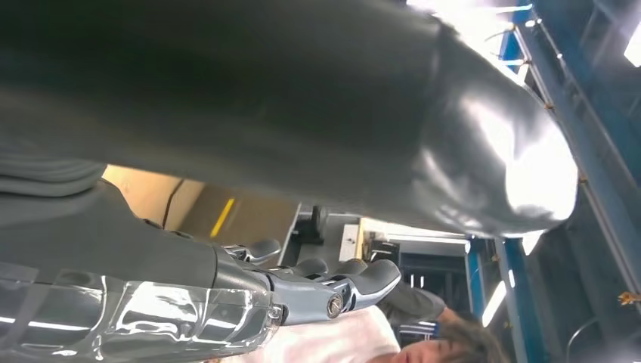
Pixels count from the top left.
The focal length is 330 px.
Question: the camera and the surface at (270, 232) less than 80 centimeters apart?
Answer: yep

